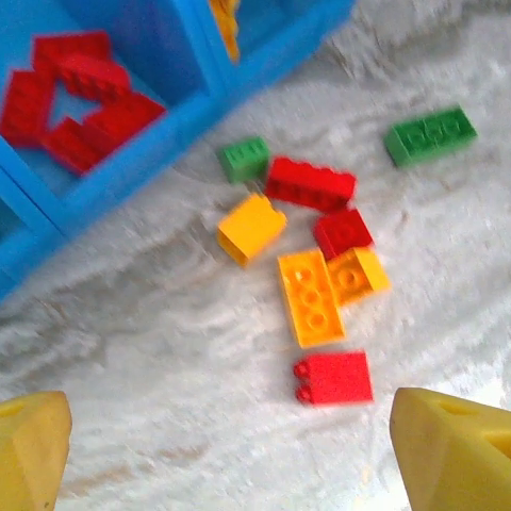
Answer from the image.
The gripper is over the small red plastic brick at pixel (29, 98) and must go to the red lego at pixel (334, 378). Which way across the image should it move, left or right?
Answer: right
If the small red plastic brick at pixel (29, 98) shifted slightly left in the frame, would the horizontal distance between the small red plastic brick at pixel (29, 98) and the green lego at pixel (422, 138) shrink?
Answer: no
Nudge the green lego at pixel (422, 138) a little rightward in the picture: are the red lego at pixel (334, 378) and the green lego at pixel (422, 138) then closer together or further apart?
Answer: further apart
